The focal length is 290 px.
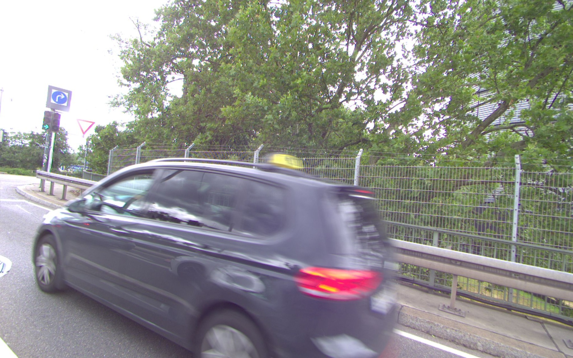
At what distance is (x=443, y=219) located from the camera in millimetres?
5603

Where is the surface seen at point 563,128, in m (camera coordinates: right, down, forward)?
(5.24, -1.07, 5.60)

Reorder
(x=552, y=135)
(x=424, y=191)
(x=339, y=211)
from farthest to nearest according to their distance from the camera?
(x=552, y=135) > (x=424, y=191) > (x=339, y=211)

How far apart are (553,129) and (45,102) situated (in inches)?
714

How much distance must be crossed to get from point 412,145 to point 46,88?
15576mm

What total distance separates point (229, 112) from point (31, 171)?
43.1 m

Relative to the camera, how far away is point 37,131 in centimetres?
4211

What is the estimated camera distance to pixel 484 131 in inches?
288

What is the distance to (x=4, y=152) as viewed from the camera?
41.0 metres

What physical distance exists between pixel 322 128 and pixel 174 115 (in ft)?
23.7

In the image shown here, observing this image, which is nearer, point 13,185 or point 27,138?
point 13,185

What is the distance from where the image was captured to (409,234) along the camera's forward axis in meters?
1.99

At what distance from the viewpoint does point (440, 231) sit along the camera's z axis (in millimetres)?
4715

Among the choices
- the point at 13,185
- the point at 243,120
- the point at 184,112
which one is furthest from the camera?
the point at 13,185

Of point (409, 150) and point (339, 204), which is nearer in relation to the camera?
point (339, 204)

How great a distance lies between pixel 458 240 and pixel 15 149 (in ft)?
176

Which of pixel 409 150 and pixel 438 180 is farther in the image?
pixel 409 150

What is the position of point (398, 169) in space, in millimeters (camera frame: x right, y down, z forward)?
(2337, -345, 6211)

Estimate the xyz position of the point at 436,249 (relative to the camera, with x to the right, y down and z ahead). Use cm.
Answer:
(201, 81, 397)

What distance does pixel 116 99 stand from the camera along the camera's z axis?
19452 millimetres

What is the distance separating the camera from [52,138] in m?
42.0

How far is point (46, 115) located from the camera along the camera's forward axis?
13.5 metres

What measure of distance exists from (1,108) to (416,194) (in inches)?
1186
